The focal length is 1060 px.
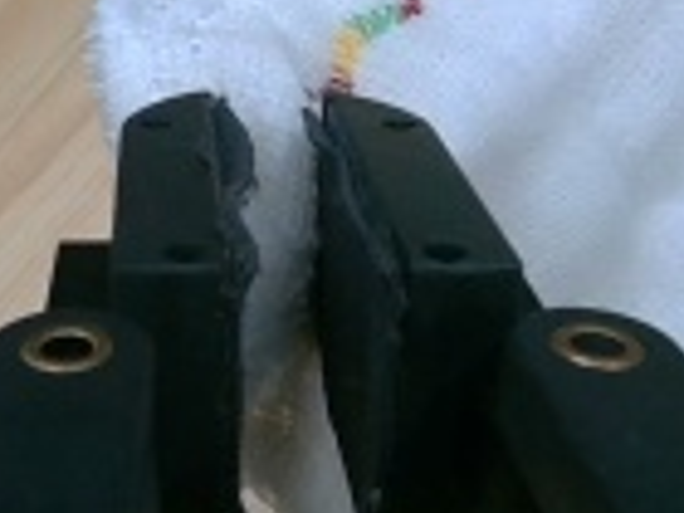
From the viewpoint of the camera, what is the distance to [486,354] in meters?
0.088

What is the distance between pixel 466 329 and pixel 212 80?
0.194 feet

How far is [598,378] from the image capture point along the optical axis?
7.7 centimetres

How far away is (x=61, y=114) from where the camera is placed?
0.258 metres

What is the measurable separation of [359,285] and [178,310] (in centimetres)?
2.0

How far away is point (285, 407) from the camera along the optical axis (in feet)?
0.400

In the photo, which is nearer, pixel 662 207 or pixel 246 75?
pixel 246 75

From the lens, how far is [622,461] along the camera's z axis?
0.227 ft

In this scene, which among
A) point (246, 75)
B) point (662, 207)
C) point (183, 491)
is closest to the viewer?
point (183, 491)

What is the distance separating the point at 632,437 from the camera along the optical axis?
0.233 ft

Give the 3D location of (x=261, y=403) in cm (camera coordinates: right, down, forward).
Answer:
(-0.9, 1.6, 11.9)

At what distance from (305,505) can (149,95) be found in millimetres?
53

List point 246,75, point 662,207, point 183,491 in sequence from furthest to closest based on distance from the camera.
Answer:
1. point 662,207
2. point 246,75
3. point 183,491

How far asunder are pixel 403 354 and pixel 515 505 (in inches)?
0.56

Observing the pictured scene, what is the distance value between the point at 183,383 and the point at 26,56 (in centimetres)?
20.6

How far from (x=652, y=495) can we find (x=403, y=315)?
2.6 centimetres

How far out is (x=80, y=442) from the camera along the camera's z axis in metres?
0.066

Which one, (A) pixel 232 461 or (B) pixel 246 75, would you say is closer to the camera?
(A) pixel 232 461

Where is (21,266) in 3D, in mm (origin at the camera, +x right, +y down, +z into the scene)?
(-73, 2, 235)

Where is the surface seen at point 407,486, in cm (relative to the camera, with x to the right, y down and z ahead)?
(0.5, 1.9, 9.2)

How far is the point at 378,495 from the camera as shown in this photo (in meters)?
0.093

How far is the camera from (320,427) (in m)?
0.120
